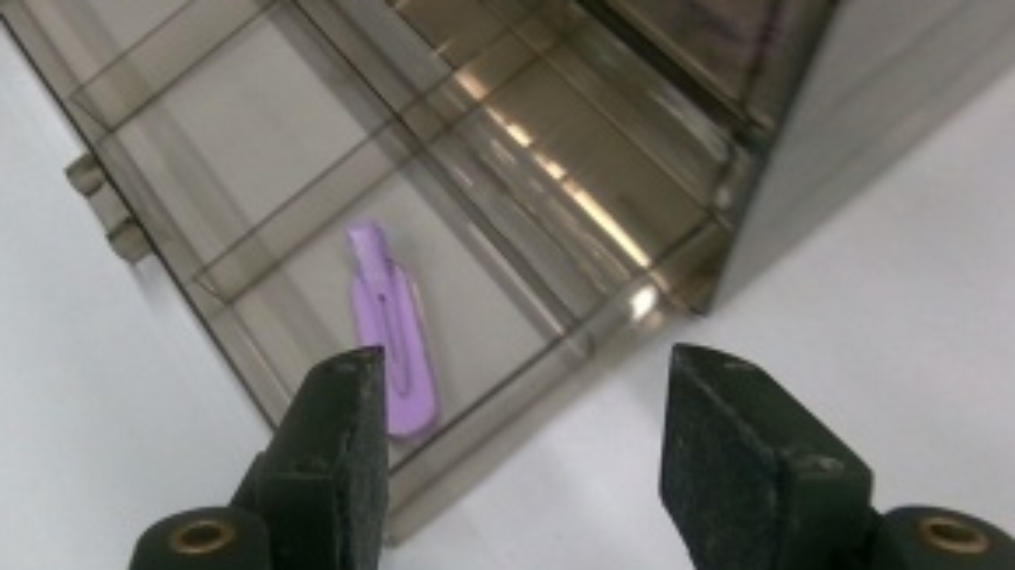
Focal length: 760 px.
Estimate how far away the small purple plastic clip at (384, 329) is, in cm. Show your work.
True size ≈ 1.5 cm
Edge pixels: (358, 335), (416, 323)
Size in pixels = sqrt((416 - 358)^2 + (335 - 323)^2) = 59 px
Distance = focal length * true size / size in pixels = 760 * 1.5 / 59 = 19.3 cm
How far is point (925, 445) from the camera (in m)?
0.163
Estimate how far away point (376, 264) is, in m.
0.192
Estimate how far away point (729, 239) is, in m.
0.142
